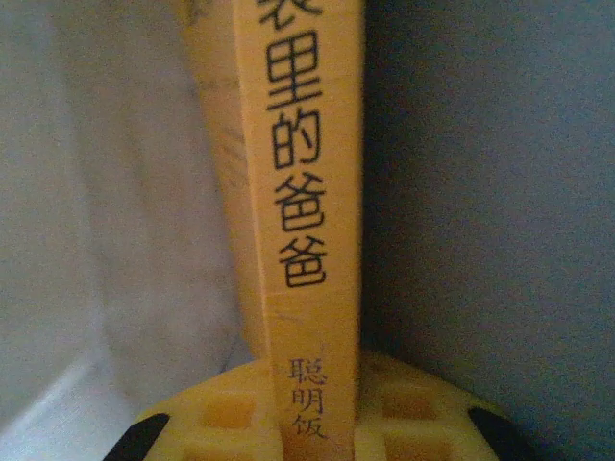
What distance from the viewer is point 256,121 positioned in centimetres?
4.4

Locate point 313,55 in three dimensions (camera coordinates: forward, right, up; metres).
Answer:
(0.041, 0.000, 0.019)

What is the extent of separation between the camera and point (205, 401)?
0.068 metres

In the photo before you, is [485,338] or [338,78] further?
[485,338]

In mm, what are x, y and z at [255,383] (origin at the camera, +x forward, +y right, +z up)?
(73, -11, -30)

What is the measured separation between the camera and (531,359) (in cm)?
5.8

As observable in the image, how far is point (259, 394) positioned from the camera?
0.069 metres

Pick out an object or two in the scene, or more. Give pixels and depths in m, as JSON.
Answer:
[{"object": "yellow book", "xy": [297, 191], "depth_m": 0.046}]

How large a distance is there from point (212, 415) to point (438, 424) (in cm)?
4.0

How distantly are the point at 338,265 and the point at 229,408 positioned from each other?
0.131 ft

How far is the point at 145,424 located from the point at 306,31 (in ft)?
0.205

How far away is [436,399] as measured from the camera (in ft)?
0.222

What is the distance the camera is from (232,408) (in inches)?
2.76

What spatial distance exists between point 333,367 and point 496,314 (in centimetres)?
2.9

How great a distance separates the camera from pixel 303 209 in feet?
0.155

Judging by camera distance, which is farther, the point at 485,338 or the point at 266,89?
the point at 485,338

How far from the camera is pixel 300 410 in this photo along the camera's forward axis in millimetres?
59
